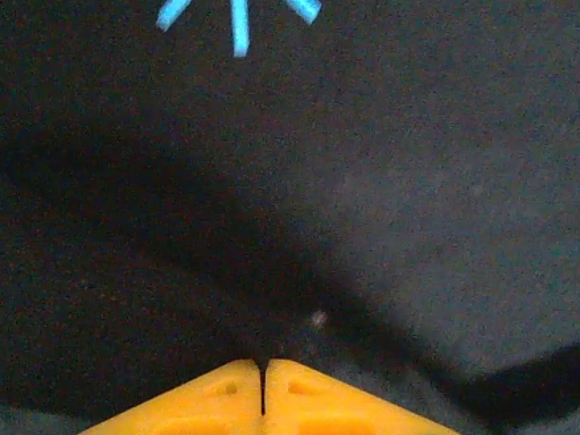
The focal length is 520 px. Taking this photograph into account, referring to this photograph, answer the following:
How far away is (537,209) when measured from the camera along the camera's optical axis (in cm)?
15.5

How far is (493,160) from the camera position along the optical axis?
0.487 ft

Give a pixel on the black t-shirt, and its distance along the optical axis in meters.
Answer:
(420, 142), 0.143 meters

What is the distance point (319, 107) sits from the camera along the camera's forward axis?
13.6 cm

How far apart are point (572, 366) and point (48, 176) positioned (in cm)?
16.8

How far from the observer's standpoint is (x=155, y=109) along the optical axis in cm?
12.8

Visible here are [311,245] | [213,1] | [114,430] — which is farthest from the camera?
[311,245]

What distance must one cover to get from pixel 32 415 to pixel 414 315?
0.111m

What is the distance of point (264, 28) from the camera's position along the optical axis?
0.128 meters

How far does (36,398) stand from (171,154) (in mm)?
75

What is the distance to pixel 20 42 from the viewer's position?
0.390 feet

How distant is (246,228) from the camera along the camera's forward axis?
141mm

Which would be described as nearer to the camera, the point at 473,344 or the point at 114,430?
the point at 114,430

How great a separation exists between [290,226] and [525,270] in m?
0.073

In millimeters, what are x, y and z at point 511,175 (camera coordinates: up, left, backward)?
(12, -63, -151)

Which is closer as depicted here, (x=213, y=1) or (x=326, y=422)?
(x=326, y=422)

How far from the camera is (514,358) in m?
0.166

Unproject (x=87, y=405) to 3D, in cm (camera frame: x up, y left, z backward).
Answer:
(-5.0, 5.4, -13.6)
